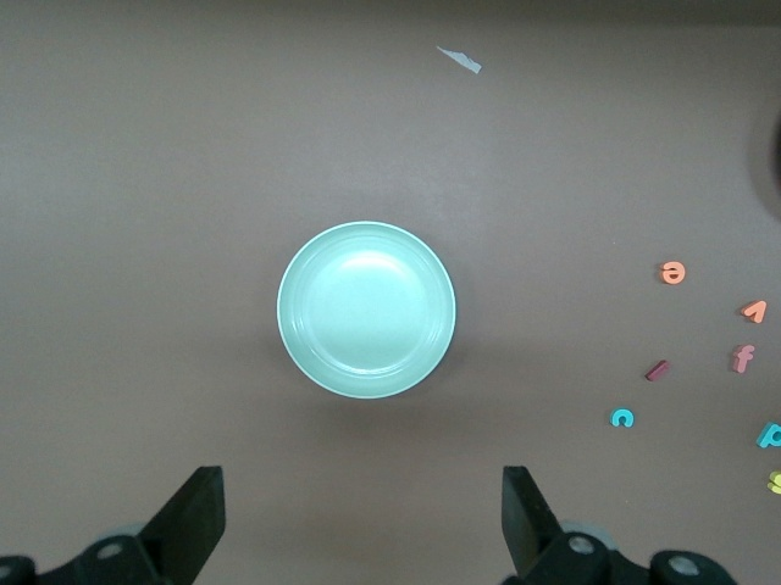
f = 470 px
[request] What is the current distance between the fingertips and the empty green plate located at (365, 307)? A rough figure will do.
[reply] roughly 15 inches
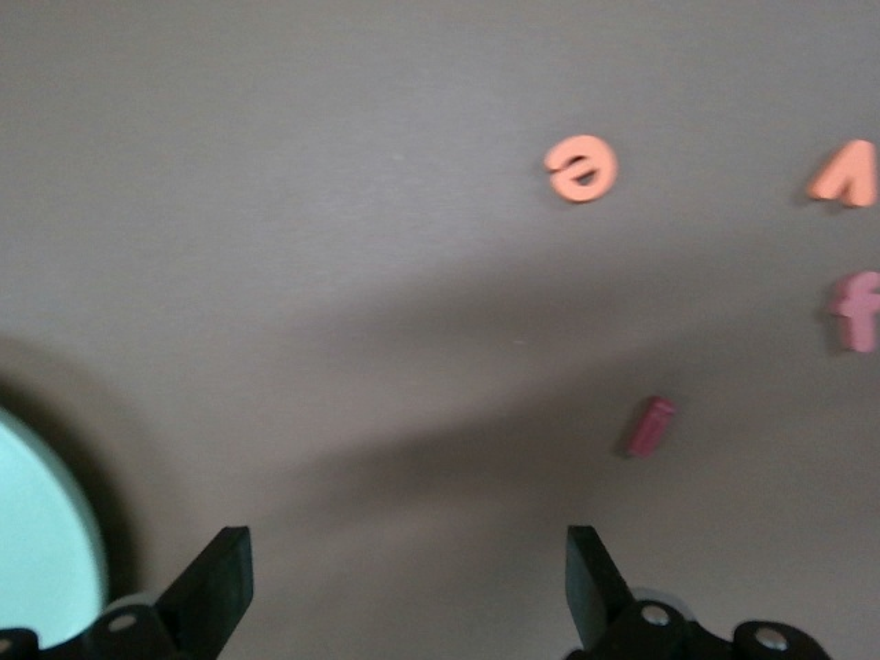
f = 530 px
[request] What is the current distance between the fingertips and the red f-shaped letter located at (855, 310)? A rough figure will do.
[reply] roughly 8 inches
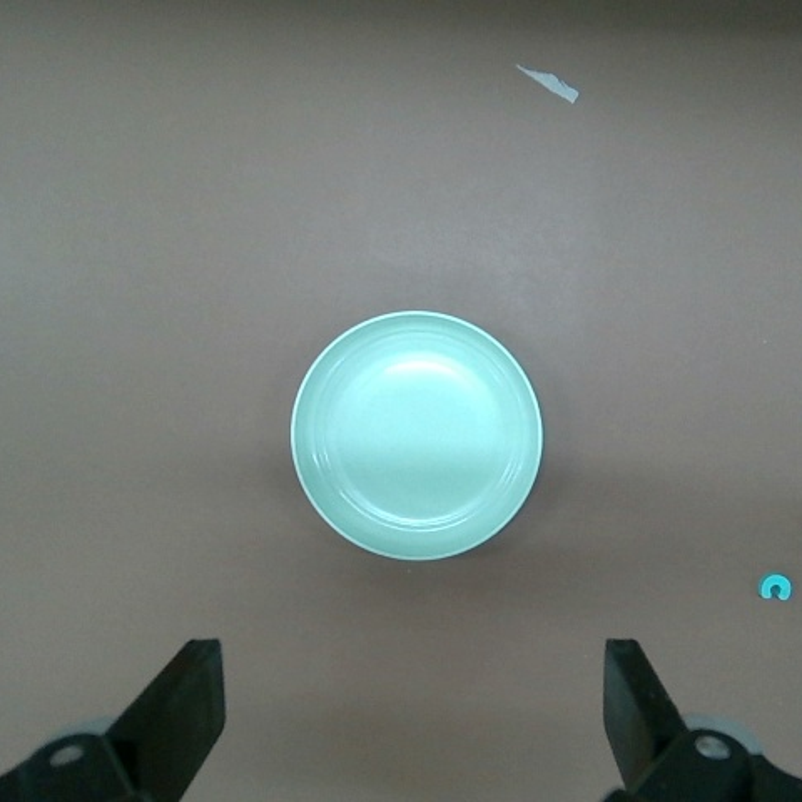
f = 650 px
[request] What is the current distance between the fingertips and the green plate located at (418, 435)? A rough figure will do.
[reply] roughly 14 inches
